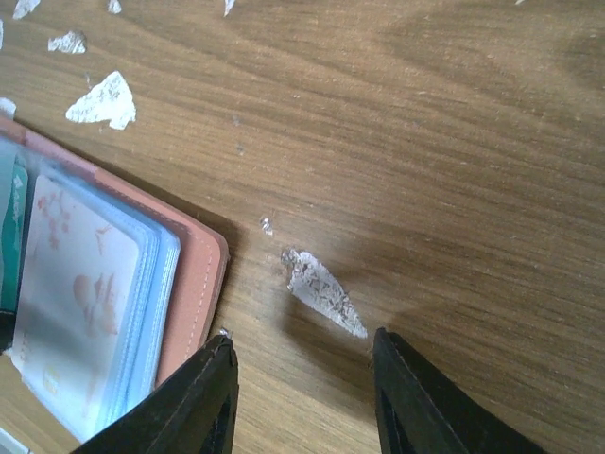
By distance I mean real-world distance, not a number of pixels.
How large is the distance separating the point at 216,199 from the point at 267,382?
0.192 ft

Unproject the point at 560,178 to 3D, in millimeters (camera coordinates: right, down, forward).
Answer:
(53, -10, 76)

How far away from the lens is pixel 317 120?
9.5cm

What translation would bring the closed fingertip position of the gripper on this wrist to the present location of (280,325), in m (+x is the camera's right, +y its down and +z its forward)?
(-0.007, -0.004, 0.013)

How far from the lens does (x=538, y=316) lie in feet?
0.27

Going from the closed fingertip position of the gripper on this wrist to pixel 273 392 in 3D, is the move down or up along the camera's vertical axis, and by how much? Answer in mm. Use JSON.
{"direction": "down", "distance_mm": 18}

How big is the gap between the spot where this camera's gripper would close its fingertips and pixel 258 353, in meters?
0.02

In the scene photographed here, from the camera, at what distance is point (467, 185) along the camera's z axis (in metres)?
0.08

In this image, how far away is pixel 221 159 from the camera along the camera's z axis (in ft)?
0.35

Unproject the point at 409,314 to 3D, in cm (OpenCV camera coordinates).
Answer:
(2.7, 2.2, 9.3)

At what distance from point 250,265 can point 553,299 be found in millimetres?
76

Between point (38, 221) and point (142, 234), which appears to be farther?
point (38, 221)

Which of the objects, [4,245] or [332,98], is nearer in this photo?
[332,98]

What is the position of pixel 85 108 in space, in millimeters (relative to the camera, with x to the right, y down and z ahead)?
(-77, -42, 128)

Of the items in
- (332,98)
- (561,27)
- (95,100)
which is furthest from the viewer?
(95,100)

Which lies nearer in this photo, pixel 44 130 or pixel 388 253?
pixel 388 253

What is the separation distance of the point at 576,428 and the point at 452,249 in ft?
0.16

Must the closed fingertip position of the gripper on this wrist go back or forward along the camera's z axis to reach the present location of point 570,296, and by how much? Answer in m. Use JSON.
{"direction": "back", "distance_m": 0.018}

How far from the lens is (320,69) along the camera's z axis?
0.303 feet

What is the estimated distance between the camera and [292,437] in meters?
0.11

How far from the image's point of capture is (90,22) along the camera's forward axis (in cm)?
12.2

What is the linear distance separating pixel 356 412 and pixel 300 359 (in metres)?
0.02

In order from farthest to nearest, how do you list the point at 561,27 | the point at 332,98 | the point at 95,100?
1. the point at 95,100
2. the point at 332,98
3. the point at 561,27

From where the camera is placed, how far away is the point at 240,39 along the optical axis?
100mm

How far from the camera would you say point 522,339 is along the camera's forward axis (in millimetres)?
83
